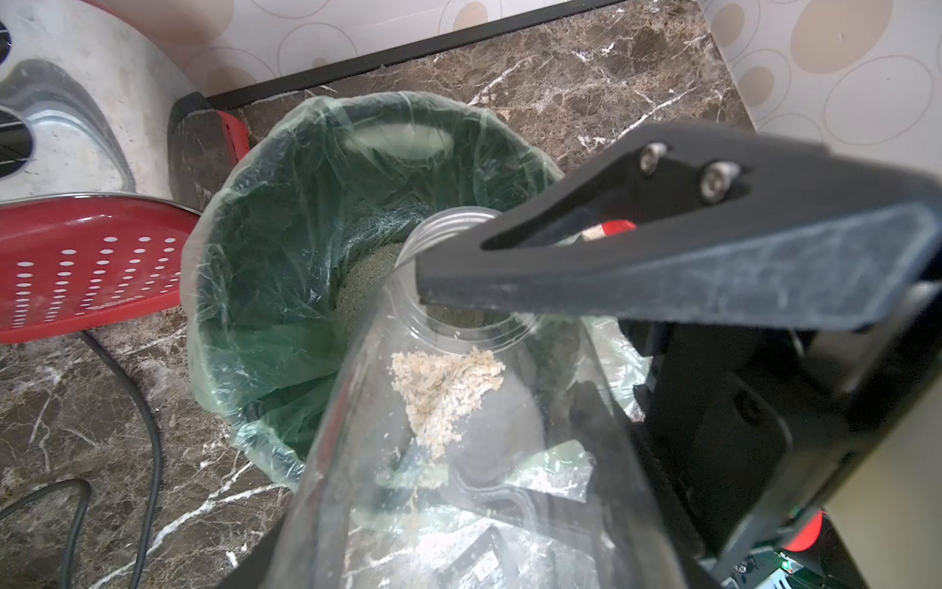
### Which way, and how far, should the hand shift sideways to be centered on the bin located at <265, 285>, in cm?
left: 11.8 cm

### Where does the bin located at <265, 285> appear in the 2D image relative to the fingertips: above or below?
above

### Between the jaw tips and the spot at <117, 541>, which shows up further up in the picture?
the jaw tips

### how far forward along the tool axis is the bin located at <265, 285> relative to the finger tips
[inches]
4.4 in

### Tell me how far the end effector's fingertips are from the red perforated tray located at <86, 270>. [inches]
12.7 in

